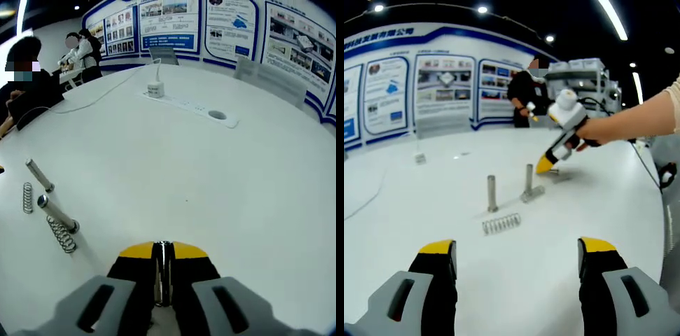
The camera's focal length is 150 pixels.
**Question:** is the camera less than 30 inches away from point (220, 60)
**Answer:** no

**Question:** Please report the distance between the lens and point (140, 209). Give it in inches. Tell me briefly.
**Answer:** 6 inches from the camera.

**Question:** How much farther into the scene does point (132, 48) lie than point (71, 268) in inches? Answer in a sentence.
**Answer:** It's 79 inches farther away.

**Question:** How far would I have to move to get from point (140, 209) to point (182, 192) in a straight line in inches? Tell me briefly.
**Answer:** Roughly 2 inches in a straight line.

**Question:** How far are point (220, 60) and point (265, 148) from each other in inches? Answer in a sentence.
**Answer:** I get 76 inches.

**Question:** Is point (182, 192) farther from the camera than point (48, 126)?
**Answer:** no

**Question:** Determine whether point (265, 148) is located at a distance greater than 4 inches from the camera.
**Answer:** yes

